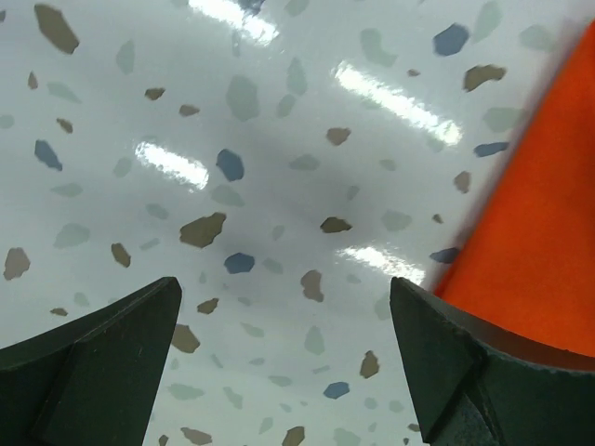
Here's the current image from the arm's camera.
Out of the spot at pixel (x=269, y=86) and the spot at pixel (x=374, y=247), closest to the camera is the spot at pixel (x=269, y=86).
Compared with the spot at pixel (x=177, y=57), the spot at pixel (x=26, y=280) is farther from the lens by 3 cm.
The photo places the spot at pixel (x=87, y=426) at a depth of 8 cm.
